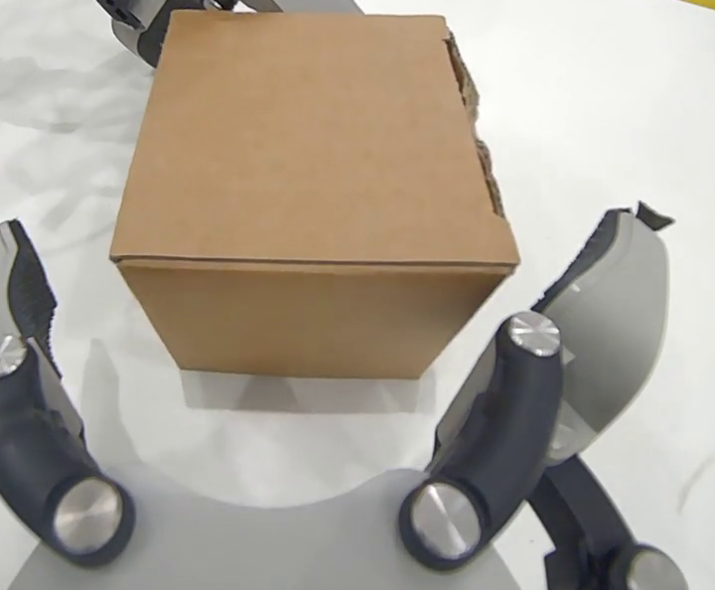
Question: How far is the surface at <172, 520> from the surface at <125, 131>, in cm?
Answer: 19.6

Question: which is deeper the surface at <125, 131> or the surface at <641, 295>
Answer: surface at <125, 131>

Question: Is the surface at <30, 460> or the surface at <610, 69> the nearer one?
Answer: surface at <30, 460>

Question: How much more remote from the camera is the surface at <1, 32> than the surface at <172, 520>, in cm?
Answer: 15.6

Question: Work out how far the surface at <648, 65> is from the camera's viewpoint. Report lengths in cm.
Answer: 26.3

Question: How far is the surface at <610, 69> from the surface at <641, 295>, in cm?
Answer: 23.2

Question: What distance is there between the surface at <30, 460> and the surface at <648, 65>, in cm?
Answer: 32.5

